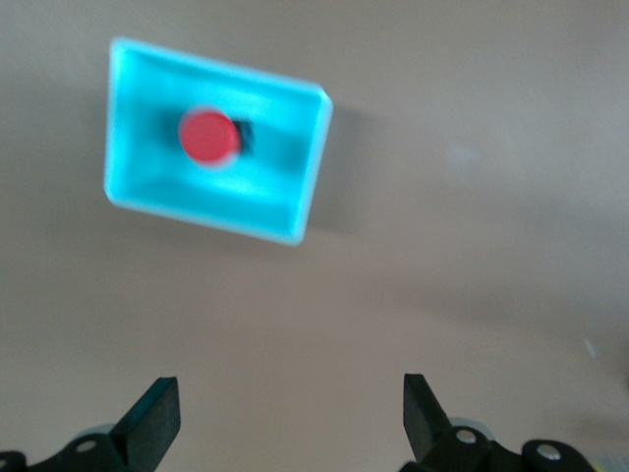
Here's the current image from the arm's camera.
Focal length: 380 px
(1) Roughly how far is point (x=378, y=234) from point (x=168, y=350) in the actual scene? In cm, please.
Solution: 24.8 cm
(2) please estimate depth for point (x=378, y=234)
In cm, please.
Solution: 35.7 cm
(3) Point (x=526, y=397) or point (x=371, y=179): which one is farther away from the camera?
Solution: point (x=526, y=397)
